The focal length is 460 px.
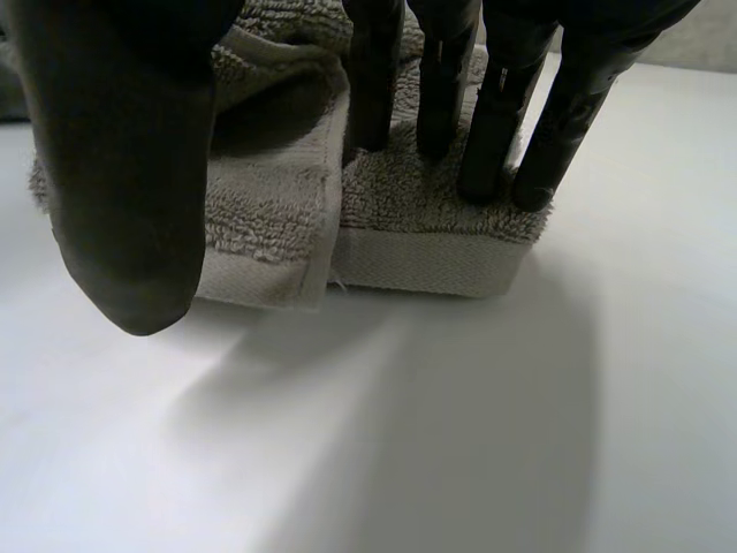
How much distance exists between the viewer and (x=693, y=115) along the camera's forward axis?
41.6 cm

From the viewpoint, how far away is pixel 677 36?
0.551 m

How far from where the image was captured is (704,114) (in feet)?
1.377

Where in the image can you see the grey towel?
(426,220)

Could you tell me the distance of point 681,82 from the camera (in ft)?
1.648
